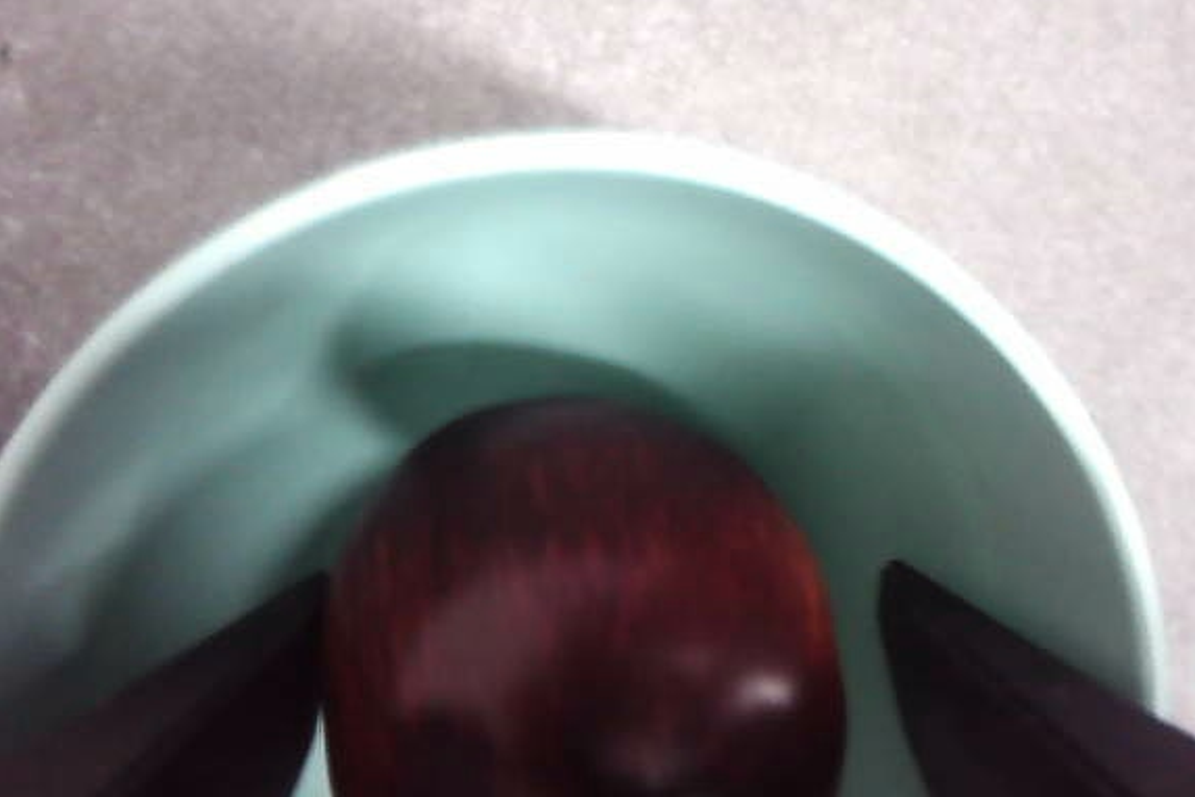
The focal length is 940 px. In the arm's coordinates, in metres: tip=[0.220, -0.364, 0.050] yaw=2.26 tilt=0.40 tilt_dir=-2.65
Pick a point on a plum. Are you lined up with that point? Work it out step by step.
Plum: pixel (587, 639)
Spot straight below the gripper: (619, 593)
Gap right in the image ≈ -0.007 m
Gap up in the image ≈ 0.003 m
Image right, in the arm's axes = (cos(yaw), sin(yaw)) = (cos(2.26), sin(2.26)) = (-0.636, 0.772)
Image up, in the arm's axes = (-sin(yaw), cos(yaw)) = (-0.772, -0.636)
Move = gap right × image right + gap up × image up = -0.007 × (-0.636, 0.772) + 0.003 × (-0.772, -0.636) = (0.002, -0.007) m
Goal = tip + move = (0.220, -0.364) + (0.002, -0.007) = (0.222, -0.371) m
Distance to move = √(0.002² + (-0.007)²) = 0.007 m
Lined up (within 0.02 m)? 0.007 < 0.02, so yes
